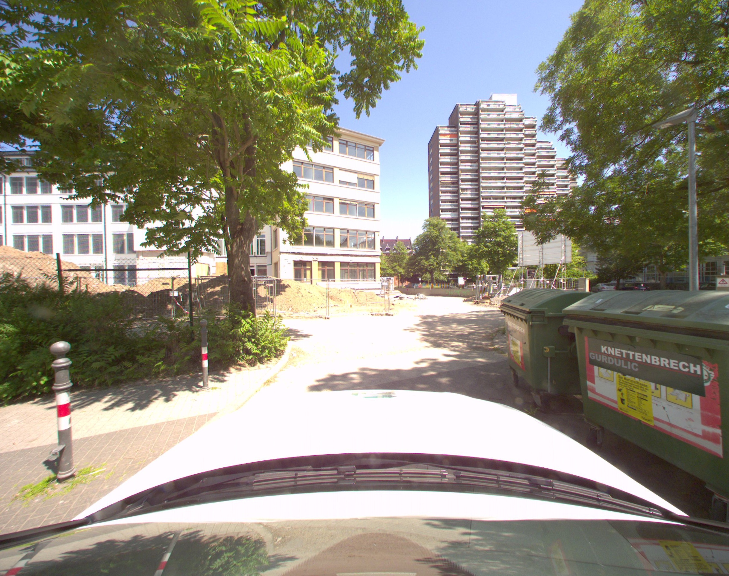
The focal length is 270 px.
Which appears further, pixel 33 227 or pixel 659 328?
pixel 33 227

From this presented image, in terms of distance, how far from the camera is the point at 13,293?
4534 millimetres

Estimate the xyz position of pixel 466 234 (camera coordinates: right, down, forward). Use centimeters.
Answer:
(2817, -1477, 7939)

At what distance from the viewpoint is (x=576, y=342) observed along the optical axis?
2625 millimetres

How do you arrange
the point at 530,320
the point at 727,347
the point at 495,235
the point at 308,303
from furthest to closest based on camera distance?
the point at 495,235, the point at 308,303, the point at 530,320, the point at 727,347

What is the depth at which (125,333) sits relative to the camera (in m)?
5.05

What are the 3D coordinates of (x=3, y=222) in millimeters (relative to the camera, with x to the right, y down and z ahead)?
(-49011, -8448, 36516)

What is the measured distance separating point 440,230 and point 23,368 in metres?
47.7

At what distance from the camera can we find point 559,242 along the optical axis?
82.5 ft

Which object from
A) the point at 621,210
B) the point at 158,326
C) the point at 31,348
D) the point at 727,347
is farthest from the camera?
the point at 621,210

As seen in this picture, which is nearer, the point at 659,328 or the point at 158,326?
the point at 659,328

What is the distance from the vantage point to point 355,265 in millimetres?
39403

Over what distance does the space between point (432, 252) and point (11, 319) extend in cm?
4445

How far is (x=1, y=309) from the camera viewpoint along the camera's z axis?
4.39m

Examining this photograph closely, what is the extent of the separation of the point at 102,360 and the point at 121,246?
4379 cm

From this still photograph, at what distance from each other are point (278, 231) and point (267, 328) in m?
28.6

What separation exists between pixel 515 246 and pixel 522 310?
113ft

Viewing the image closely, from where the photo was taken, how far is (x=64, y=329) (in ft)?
13.9

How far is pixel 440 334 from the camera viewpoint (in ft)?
29.2

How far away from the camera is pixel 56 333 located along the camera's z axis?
420cm

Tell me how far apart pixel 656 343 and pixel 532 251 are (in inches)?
1160

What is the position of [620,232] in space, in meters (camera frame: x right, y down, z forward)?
(9.43, -2.01, 10.23)

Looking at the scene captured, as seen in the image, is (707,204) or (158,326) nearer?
(158,326)
